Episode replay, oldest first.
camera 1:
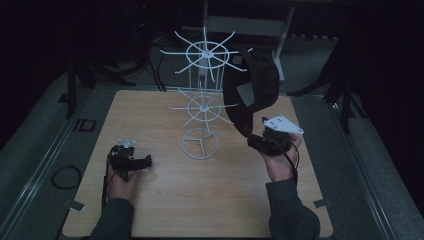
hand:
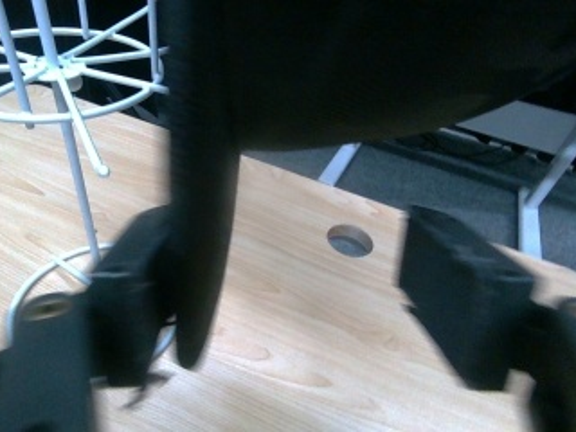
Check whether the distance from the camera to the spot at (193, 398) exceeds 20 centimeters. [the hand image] yep
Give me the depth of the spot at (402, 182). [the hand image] Roughly 169.6 centimeters from the viewpoint.
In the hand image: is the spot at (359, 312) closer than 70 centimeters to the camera yep
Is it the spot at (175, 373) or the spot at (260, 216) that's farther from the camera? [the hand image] The spot at (260, 216) is further away.
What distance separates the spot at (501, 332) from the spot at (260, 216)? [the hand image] It's about 36.9 centimeters.
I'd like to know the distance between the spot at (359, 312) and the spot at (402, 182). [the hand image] Straight line: 141.8 centimeters.
